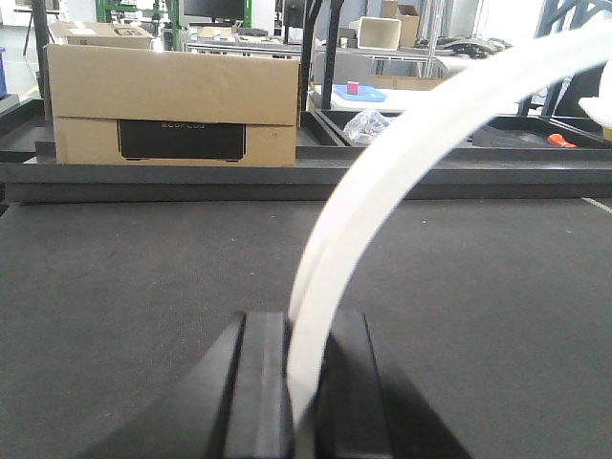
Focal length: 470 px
**Question:** Find a curved white pipe. Give the pixel, then the depth in m. (Use 'absent' if it's out of view.)
**Answer:** (382,182), 0.088 m

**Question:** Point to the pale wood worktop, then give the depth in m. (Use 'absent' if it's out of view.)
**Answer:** absent

